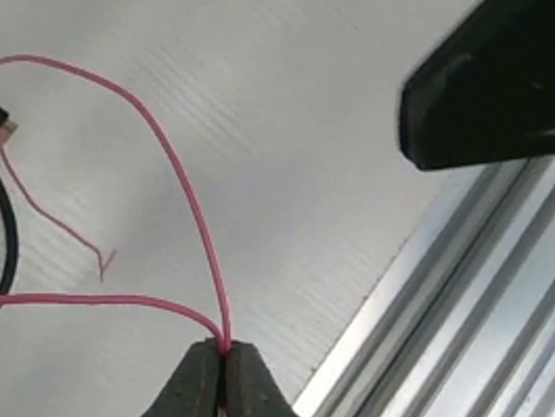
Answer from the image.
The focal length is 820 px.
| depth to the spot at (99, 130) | 387 millimeters |
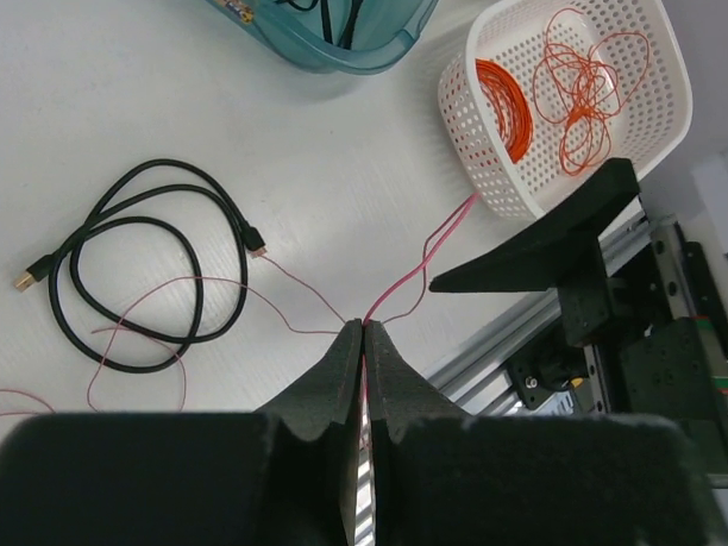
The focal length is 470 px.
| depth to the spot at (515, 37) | 572 millimeters |
